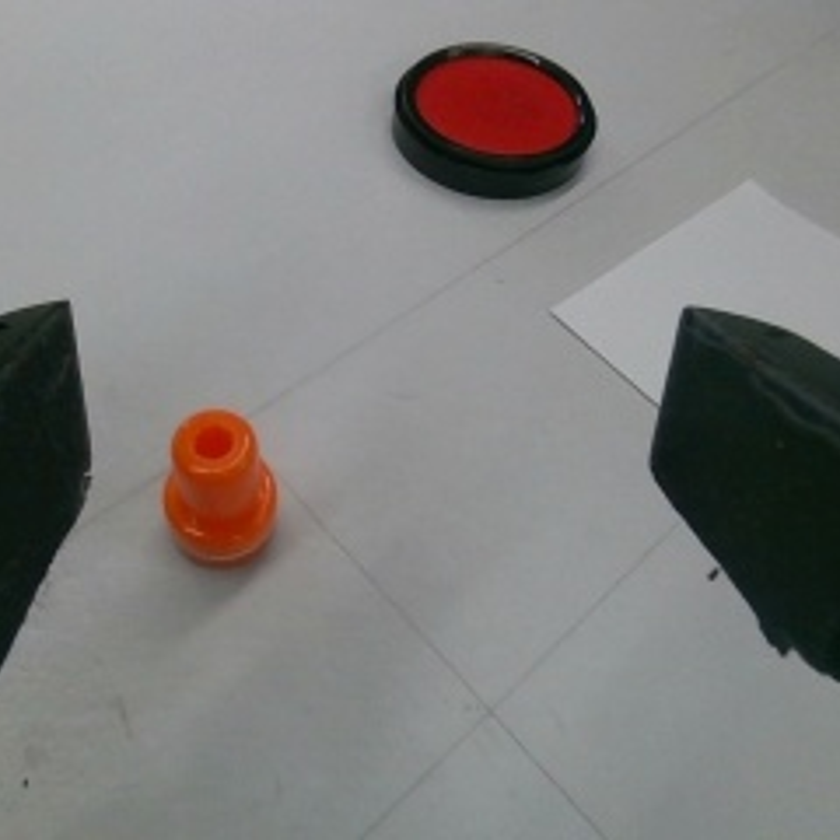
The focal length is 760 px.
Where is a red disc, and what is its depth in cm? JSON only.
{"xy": [495, 103], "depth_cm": 25.8}
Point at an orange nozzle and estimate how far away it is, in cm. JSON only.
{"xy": [222, 481], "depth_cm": 15.3}
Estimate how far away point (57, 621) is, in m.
0.17
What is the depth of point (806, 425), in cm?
7.8
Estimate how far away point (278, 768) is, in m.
0.15
